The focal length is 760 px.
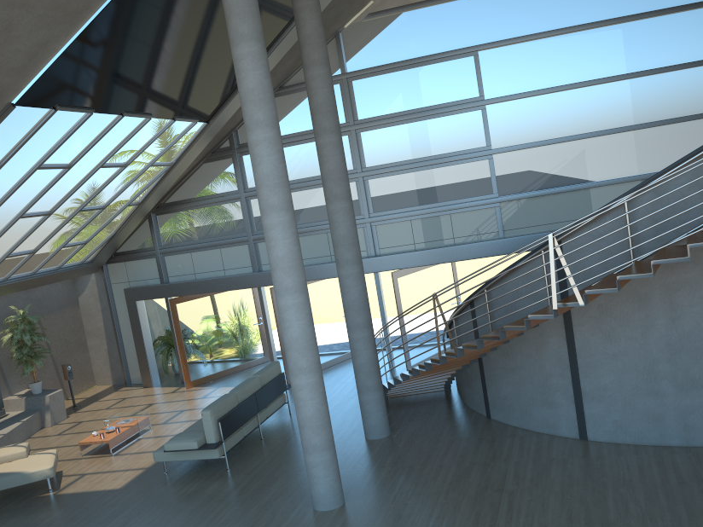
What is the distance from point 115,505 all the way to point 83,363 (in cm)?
850

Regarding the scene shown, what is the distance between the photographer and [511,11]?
1355cm

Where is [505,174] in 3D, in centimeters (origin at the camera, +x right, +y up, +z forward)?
(281, 163, 1389)

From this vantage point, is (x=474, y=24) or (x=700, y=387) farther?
(x=474, y=24)

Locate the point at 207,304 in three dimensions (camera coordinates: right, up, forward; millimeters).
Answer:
(-3158, -911, 16583)

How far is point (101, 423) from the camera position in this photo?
1440cm

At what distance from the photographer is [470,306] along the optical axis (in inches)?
427

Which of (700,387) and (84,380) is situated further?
(84,380)

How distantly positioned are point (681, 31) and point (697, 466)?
27.0ft

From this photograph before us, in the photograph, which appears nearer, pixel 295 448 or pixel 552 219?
pixel 295 448

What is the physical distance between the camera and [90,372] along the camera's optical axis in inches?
707

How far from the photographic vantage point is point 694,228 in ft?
27.2

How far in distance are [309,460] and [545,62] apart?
8.56 meters

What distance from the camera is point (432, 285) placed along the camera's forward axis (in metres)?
15.1

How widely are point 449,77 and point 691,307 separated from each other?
6.92 m

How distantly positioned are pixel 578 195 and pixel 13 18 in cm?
969

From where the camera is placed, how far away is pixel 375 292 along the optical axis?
26.4m

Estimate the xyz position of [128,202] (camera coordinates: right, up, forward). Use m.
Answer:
(-4.37, 1.19, 14.83)

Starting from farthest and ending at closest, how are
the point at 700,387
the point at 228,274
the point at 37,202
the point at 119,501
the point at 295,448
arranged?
the point at 228,274 > the point at 37,202 > the point at 295,448 > the point at 119,501 > the point at 700,387

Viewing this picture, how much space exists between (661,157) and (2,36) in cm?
1069

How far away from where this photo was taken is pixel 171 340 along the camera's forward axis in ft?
58.5

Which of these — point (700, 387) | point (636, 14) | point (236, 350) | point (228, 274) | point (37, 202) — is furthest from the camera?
point (236, 350)

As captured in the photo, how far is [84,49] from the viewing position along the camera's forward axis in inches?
354
